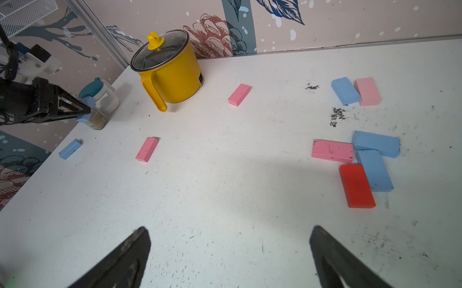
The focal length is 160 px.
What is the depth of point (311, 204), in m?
0.260
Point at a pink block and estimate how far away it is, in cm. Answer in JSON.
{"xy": [329, 150], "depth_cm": 28.2}
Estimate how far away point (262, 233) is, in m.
0.258
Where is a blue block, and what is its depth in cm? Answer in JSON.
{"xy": [368, 157], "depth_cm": 26.0}
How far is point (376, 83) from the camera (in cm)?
34.1
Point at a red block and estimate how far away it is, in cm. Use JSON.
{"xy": [358, 193], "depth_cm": 23.9}
